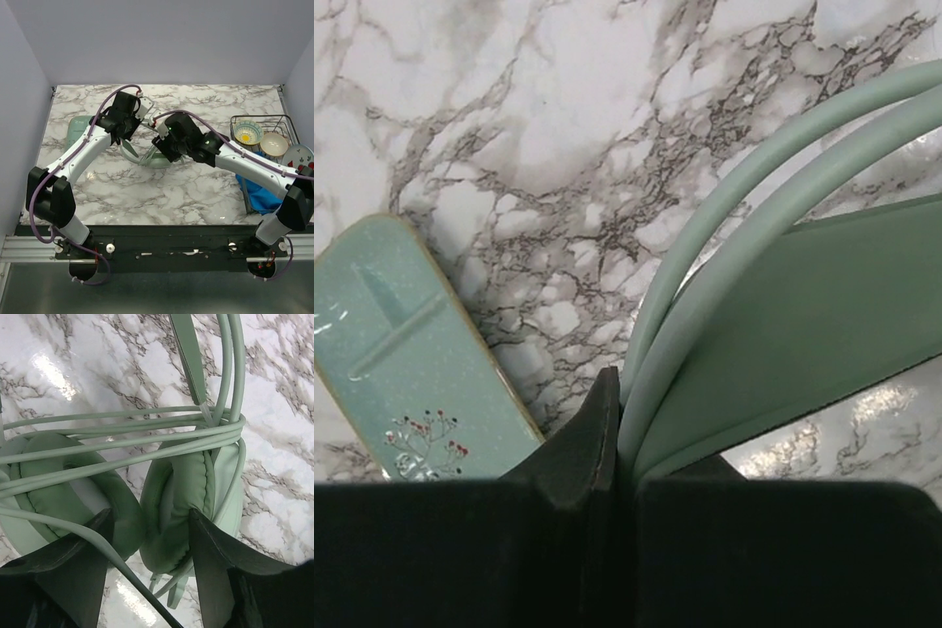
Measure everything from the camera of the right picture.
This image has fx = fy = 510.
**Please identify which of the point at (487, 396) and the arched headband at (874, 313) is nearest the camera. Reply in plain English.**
The arched headband at (874, 313), by the look of it.

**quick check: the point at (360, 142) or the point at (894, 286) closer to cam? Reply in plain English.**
The point at (894, 286) sits closer.

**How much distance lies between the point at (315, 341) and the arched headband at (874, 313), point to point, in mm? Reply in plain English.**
I'd say 400 mm.

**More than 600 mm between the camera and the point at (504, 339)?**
No.

